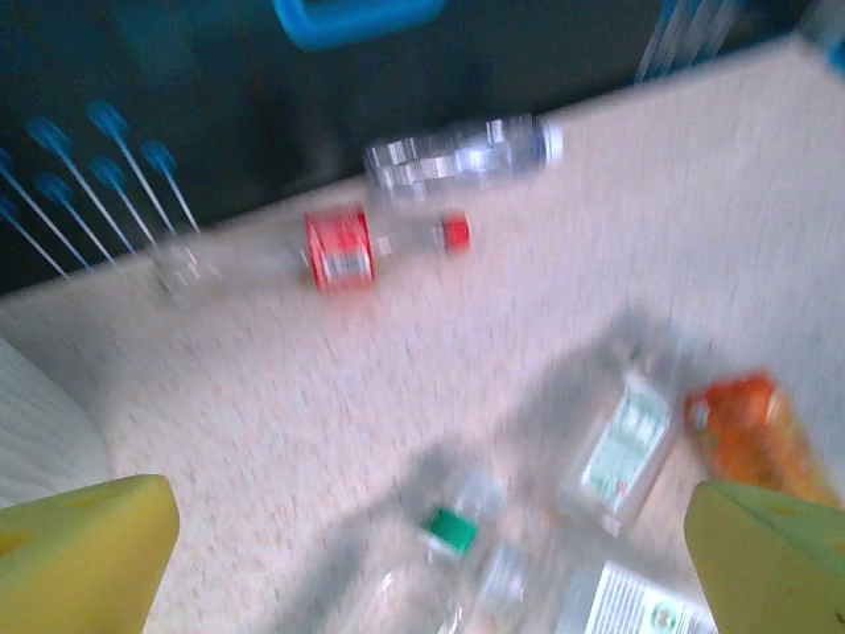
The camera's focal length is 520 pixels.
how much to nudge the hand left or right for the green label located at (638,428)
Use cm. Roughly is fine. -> right 13
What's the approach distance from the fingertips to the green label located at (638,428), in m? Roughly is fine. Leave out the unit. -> 0.19
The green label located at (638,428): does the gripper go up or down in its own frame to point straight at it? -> down
